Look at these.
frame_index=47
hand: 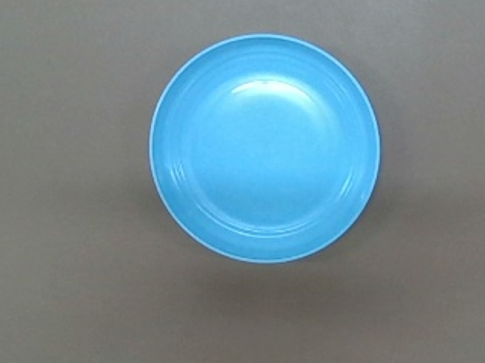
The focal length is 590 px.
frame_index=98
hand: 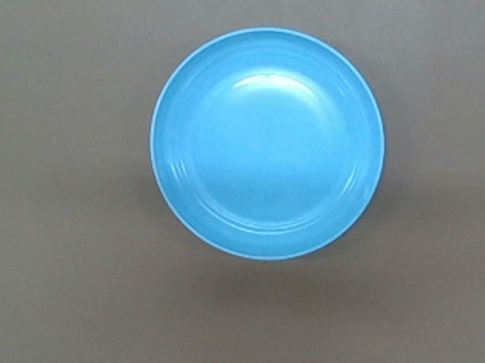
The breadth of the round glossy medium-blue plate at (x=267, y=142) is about 198 millimeters.
